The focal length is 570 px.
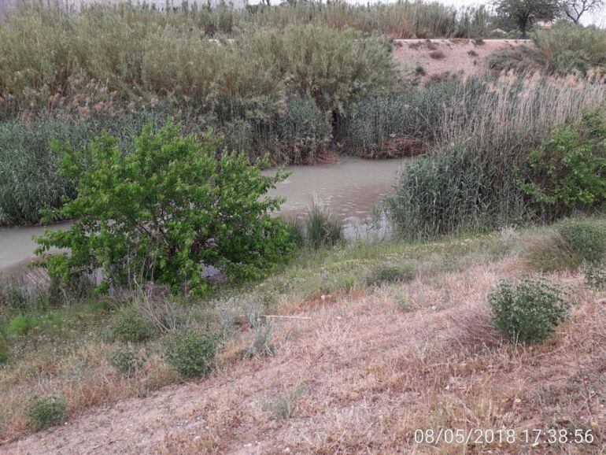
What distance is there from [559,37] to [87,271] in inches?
877

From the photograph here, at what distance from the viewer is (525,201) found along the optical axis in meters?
9.55

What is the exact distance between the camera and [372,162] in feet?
51.2

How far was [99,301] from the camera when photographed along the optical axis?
7117 millimetres

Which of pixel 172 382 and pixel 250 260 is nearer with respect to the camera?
pixel 172 382

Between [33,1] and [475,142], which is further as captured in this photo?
[33,1]

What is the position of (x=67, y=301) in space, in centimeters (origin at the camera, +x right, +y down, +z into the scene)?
(-305, 96, 733)

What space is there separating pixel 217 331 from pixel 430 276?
8.15 ft

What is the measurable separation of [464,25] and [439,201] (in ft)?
78.8

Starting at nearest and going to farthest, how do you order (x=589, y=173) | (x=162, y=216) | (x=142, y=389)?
(x=142, y=389) → (x=162, y=216) → (x=589, y=173)

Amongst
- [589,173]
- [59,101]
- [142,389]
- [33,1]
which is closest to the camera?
[142,389]

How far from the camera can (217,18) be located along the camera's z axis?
24.9 m

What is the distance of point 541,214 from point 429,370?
6741mm

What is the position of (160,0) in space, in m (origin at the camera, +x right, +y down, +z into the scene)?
(-7.23, -11.49, 28.62)

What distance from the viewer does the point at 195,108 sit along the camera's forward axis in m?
14.6

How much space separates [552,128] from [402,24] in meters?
20.8

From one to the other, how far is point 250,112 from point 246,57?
332 centimetres

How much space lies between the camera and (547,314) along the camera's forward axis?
369 cm

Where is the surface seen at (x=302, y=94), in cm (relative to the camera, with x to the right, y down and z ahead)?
(-1, -393, 1677)

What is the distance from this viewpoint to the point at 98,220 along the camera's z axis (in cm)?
759

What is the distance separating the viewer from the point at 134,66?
14.9 m

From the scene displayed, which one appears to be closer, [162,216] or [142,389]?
[142,389]

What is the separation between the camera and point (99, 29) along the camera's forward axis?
639 inches
